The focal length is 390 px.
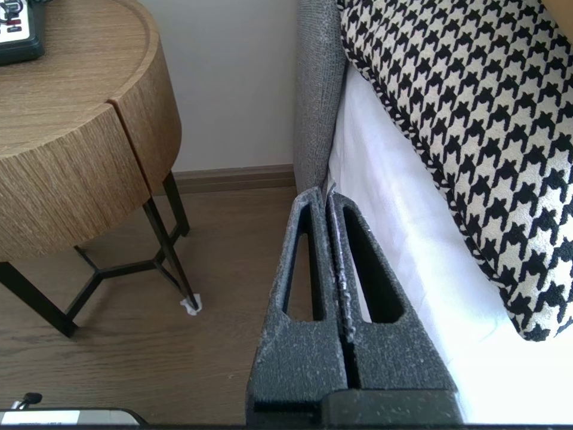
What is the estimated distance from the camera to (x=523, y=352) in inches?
9.18

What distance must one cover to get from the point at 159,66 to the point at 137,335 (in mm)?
586

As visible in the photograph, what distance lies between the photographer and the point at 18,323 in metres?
0.818

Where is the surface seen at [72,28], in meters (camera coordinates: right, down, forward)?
(-0.262, -0.229, 0.467)

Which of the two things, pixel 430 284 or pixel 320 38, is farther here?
pixel 320 38

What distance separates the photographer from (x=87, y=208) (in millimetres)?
408

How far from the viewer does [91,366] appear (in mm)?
768

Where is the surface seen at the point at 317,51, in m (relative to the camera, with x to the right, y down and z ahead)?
(0.034, -0.176, 0.411)

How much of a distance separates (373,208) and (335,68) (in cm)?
16.6

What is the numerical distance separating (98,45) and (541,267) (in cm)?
48.6

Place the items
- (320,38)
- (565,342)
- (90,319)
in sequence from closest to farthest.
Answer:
(565,342)
(320,38)
(90,319)

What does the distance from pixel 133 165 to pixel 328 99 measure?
23.4 centimetres

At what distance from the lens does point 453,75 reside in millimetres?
218

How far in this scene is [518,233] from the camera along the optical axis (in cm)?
17.6

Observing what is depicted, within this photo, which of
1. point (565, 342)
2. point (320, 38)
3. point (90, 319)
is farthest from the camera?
point (90, 319)

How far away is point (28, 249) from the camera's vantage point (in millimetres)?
408

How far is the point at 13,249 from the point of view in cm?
40.1

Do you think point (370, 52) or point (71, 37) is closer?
point (370, 52)

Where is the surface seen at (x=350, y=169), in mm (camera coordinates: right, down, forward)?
(70, -51, 421)

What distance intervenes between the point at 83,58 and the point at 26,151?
15.6 centimetres

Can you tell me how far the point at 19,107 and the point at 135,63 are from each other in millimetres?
123

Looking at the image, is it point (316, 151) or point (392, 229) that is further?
point (316, 151)

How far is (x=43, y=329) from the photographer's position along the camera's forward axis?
81.2cm
